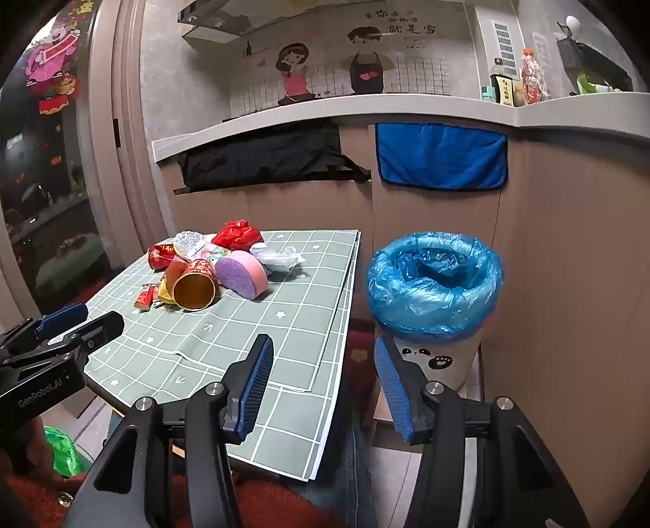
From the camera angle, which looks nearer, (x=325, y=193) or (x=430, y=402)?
(x=430, y=402)

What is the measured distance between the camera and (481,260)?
0.399 metres

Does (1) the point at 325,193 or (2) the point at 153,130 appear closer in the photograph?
(1) the point at 325,193

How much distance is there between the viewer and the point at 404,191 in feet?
2.046

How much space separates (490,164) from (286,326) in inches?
23.89

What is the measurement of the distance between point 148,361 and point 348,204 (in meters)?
0.630

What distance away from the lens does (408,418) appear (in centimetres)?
6.7

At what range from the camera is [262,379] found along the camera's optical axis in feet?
0.314

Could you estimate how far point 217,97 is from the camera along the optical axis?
109.2 cm

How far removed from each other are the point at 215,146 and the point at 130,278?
546 mm

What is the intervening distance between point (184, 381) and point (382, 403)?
41.8 cm

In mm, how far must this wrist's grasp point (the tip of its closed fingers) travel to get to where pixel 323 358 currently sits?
161

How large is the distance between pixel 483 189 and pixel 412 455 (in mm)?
753

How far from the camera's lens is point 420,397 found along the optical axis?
73mm

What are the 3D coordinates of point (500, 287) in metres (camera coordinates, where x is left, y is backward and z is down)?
(-0.293, -0.339, 0.020)

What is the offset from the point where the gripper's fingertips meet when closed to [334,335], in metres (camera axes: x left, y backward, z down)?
(-0.013, -0.182, 0.039)

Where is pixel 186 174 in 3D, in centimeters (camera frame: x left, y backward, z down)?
(56.3, -85.6, -41.4)

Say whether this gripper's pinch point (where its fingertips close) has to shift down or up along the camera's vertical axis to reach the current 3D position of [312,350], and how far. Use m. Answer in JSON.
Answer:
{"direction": "down", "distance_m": 0.052}

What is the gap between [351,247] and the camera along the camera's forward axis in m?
0.498

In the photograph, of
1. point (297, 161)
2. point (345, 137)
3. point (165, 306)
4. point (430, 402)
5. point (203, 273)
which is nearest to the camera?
point (430, 402)

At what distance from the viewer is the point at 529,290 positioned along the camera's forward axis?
1.420 ft

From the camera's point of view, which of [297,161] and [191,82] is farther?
[191,82]

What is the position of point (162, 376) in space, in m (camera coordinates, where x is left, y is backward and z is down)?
(0.201, -0.247, 0.126)

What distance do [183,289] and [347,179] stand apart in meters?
0.520

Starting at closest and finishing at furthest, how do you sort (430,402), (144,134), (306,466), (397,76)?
(430,402) → (306,466) → (144,134) → (397,76)

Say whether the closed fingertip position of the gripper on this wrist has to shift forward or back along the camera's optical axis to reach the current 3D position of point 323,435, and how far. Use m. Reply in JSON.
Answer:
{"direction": "forward", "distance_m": 0.067}

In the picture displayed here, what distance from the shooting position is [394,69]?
32.92 inches
